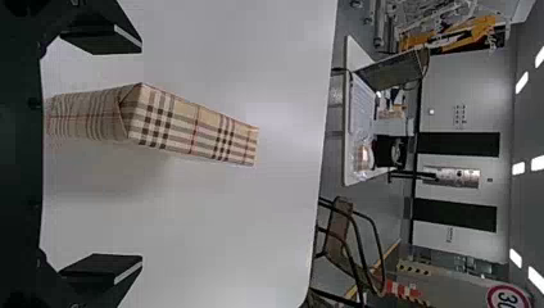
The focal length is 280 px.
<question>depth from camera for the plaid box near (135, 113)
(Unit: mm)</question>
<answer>135</answer>
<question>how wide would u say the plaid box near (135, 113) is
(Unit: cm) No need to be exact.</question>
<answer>3</answer>
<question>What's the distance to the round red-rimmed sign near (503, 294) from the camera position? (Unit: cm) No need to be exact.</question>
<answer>347</answer>
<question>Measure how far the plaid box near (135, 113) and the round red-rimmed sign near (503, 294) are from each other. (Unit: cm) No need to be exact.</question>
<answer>478</answer>
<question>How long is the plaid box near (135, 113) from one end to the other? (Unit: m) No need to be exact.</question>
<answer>0.14</answer>
